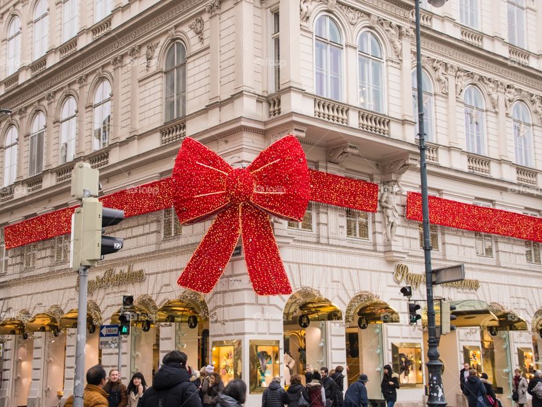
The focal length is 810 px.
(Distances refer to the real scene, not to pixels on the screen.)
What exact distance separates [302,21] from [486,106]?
10.9m

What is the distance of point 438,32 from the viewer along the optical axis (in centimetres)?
3111

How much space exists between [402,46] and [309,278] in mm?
9467

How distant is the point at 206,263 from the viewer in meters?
23.9

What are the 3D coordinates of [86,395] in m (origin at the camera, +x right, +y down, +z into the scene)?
(-2.28, 2.37, 9.97)

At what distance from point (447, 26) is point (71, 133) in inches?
616

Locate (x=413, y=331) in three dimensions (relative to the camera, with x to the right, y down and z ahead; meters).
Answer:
(4.90, 4.39, 27.90)

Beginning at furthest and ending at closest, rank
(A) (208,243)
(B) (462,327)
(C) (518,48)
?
(C) (518,48)
(B) (462,327)
(A) (208,243)

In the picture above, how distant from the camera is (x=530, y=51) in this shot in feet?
116

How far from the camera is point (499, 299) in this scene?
31.1 meters

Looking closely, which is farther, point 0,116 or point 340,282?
point 0,116

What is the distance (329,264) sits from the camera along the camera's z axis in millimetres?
25770

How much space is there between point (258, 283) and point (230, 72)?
686cm

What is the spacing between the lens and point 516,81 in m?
34.4

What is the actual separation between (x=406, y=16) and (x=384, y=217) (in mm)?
7427

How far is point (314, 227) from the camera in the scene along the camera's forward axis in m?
25.9

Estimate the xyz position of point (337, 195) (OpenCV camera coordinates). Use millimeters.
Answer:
(2164, -258, 26259)

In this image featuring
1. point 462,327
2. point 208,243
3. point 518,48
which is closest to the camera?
point 208,243

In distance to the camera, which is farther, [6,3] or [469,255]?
[6,3]

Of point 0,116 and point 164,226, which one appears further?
point 0,116

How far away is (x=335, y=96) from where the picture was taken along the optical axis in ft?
86.6

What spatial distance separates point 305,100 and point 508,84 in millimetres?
12896

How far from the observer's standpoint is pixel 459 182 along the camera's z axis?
1216 inches
